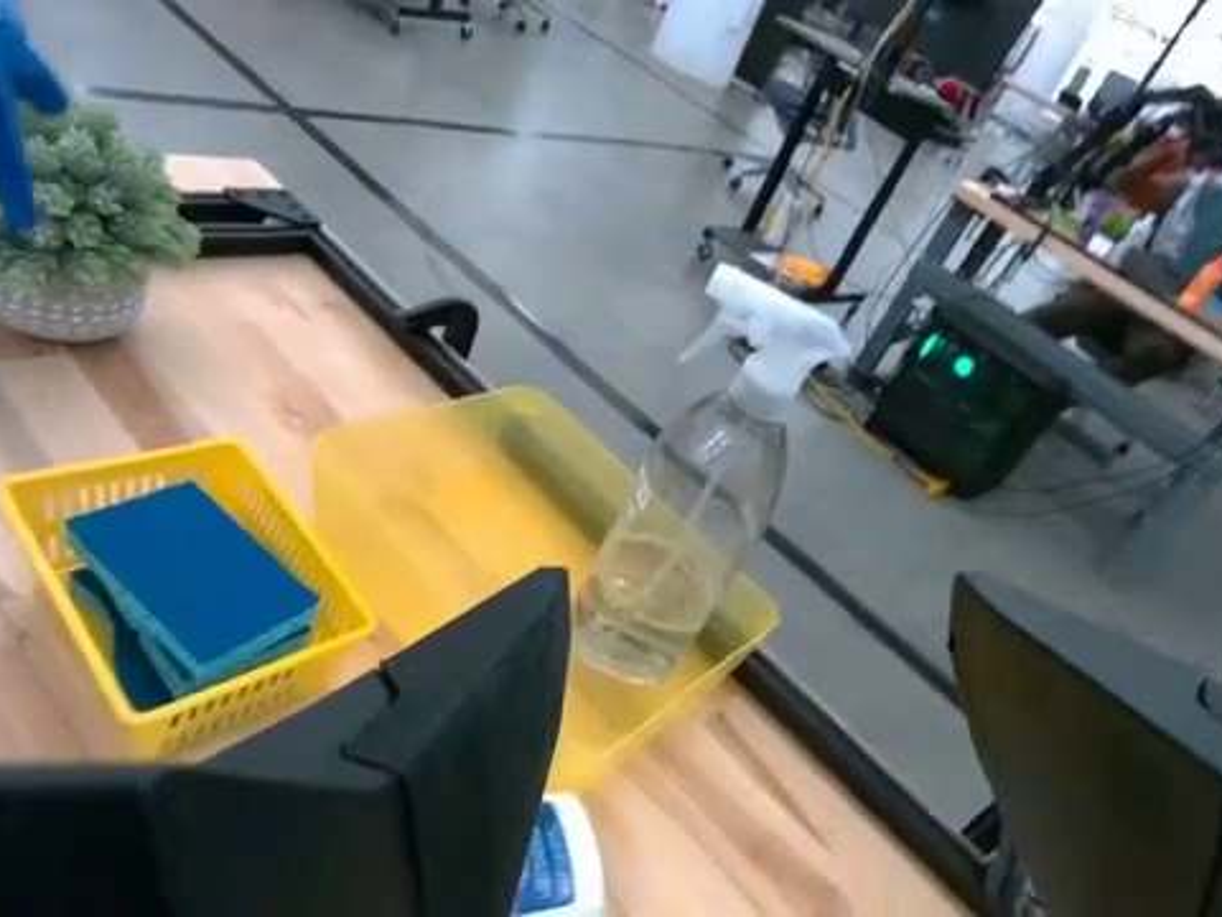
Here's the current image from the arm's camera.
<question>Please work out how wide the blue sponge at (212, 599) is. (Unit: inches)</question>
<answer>2.6 inches</answer>
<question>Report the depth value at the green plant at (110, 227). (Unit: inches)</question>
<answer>19.7 inches</answer>
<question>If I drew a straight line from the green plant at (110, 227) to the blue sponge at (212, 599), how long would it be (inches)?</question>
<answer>10.5 inches</answer>
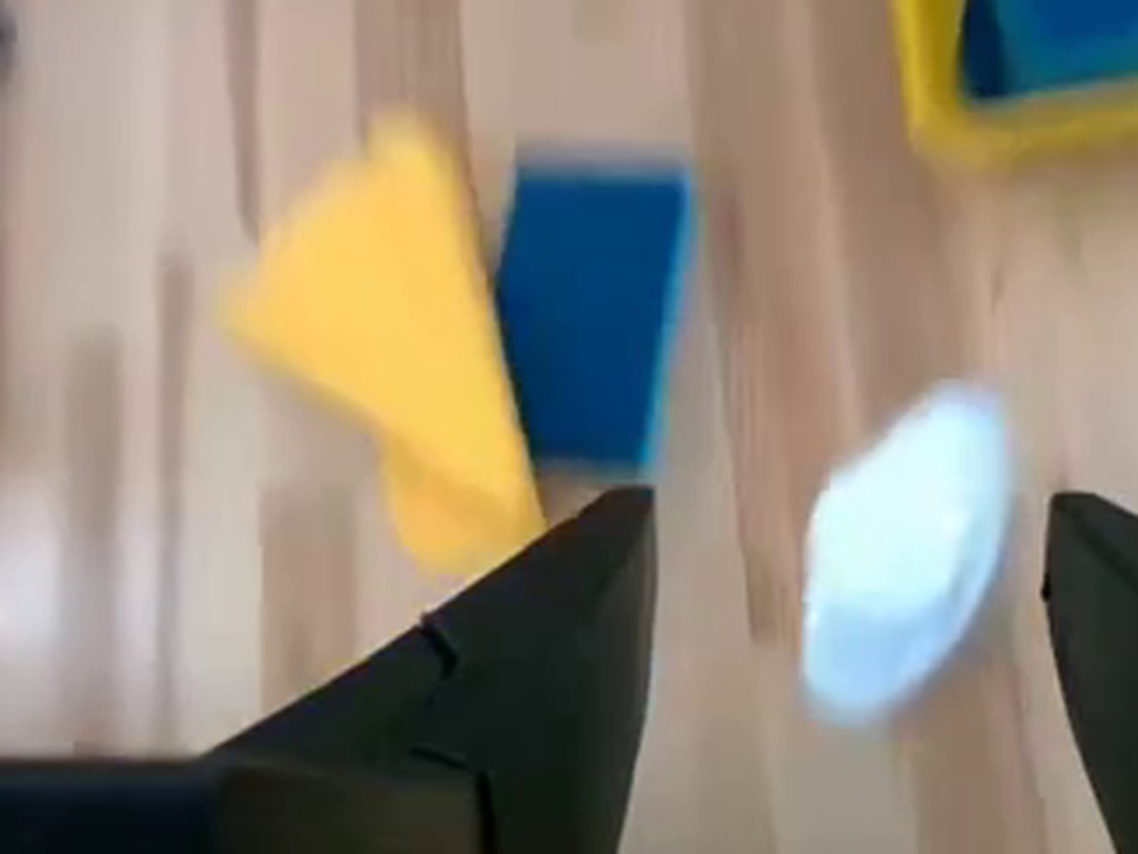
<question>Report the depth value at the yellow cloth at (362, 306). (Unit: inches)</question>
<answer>15.7 inches</answer>
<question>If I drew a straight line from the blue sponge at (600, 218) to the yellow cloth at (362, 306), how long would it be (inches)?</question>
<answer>3.5 inches</answer>
